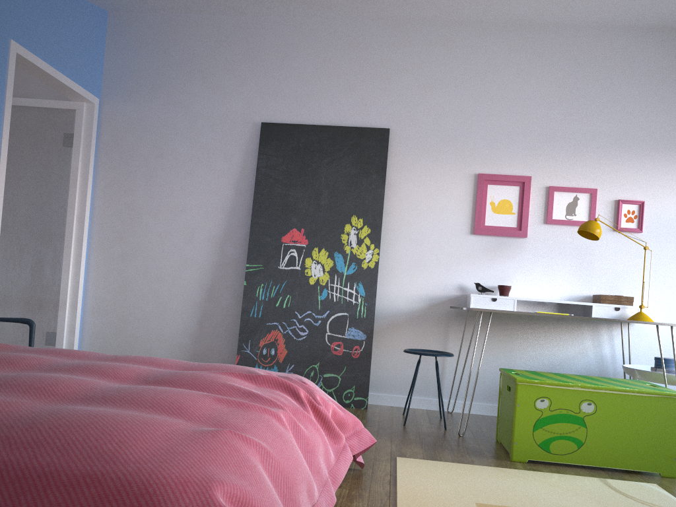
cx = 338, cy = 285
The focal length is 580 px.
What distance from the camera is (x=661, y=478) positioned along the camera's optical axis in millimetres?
2842

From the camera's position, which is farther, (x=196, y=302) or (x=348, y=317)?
(x=196, y=302)

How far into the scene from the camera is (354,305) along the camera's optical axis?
13.5 ft

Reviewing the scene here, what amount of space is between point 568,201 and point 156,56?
129 inches

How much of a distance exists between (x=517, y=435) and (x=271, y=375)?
4.71 ft

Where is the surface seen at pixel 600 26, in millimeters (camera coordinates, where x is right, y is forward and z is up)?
(1870, 4167, 1846)

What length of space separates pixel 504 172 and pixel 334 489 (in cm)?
302

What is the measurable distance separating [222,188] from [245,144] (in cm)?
38

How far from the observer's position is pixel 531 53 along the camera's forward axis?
4209 mm

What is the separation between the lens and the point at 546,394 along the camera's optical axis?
2919 mm

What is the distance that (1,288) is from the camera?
4405 millimetres

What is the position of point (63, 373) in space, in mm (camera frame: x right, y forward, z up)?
(-829, 1762, -264)

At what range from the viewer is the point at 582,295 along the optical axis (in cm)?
413

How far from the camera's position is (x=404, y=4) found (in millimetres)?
3888

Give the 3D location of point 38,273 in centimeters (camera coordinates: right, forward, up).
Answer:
(-225, 440, 9)

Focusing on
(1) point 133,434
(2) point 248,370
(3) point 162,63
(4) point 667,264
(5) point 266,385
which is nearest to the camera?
(1) point 133,434

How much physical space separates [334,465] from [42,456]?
104 cm

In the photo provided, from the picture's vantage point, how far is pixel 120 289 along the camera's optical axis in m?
4.46

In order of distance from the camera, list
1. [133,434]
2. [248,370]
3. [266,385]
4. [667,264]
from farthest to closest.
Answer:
[667,264] > [248,370] > [266,385] > [133,434]

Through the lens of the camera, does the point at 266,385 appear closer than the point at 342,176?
Yes

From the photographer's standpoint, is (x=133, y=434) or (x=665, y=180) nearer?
(x=133, y=434)

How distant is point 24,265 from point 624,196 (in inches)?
174

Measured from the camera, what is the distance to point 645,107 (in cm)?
412
